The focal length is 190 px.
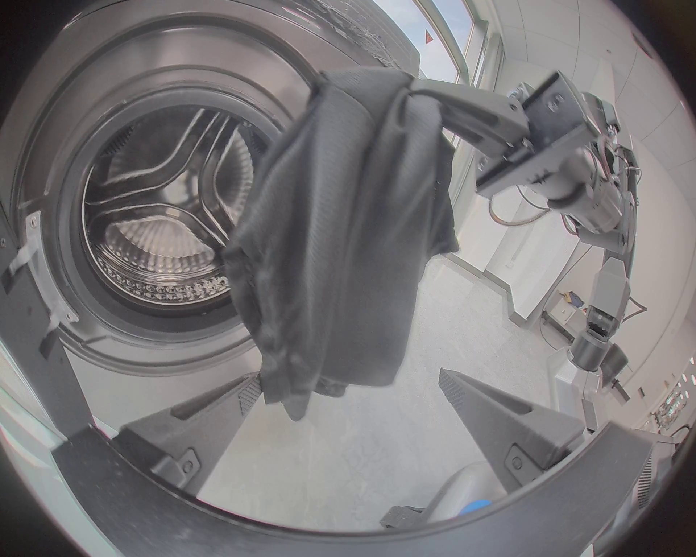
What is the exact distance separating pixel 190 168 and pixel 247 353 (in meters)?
0.412

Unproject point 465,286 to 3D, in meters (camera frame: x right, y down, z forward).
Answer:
(1.175, 0.075, 1.687)

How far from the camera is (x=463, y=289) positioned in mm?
1589

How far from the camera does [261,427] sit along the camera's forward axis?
1.266ft

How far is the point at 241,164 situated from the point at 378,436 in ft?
2.753

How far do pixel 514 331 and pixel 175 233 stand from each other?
2.124m

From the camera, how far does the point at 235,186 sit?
418 mm

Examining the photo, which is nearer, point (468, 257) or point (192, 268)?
point (192, 268)

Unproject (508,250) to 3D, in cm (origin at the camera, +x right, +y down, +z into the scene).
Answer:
(207.7, -37.0, 195.0)

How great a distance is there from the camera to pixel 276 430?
0.391 metres

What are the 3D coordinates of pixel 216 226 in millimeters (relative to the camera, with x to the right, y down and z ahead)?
(-345, -140, 429)

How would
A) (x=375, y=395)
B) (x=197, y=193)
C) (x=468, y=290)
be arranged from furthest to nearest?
1. (x=468, y=290)
2. (x=375, y=395)
3. (x=197, y=193)

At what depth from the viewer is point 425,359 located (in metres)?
0.761

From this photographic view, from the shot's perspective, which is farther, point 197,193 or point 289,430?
point 289,430

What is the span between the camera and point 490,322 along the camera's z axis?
1.238m

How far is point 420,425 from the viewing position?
0.500 m

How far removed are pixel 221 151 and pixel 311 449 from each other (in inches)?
30.07

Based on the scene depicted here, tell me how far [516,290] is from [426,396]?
2050 millimetres

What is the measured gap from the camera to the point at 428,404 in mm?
574

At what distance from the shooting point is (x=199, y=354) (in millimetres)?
249

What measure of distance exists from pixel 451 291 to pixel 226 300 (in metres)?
1.613

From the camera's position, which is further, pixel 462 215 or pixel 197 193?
pixel 462 215

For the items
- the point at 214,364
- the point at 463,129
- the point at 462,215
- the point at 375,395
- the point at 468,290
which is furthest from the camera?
the point at 462,215
